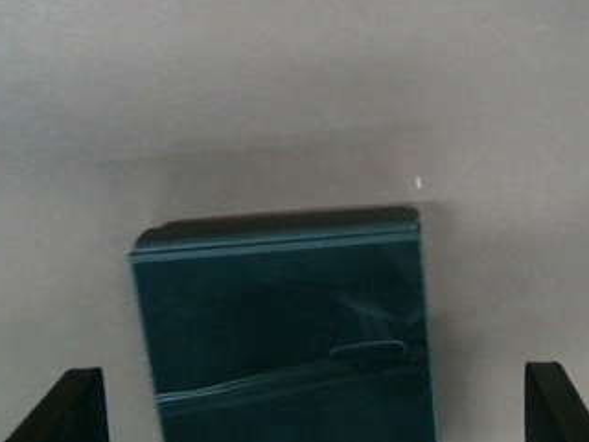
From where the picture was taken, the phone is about 17.7 cm away.
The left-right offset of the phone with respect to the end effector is 0.6 cm left.
